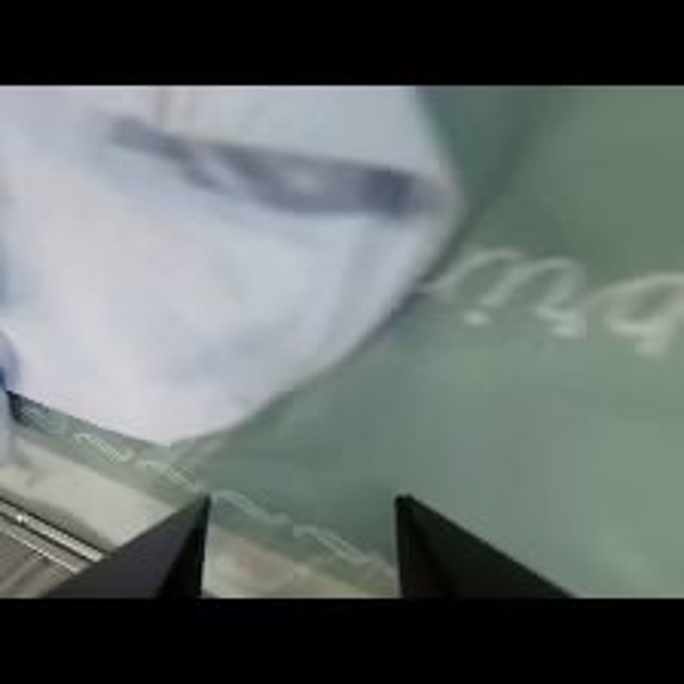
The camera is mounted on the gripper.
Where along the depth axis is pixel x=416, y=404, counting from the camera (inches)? 7.4in
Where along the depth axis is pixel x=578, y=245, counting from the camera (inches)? 5.6in
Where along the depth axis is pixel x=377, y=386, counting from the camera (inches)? 7.6in
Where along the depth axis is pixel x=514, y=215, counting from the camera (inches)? 5.8in
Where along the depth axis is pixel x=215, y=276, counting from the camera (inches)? 8.0in
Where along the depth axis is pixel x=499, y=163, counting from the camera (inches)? 5.6in
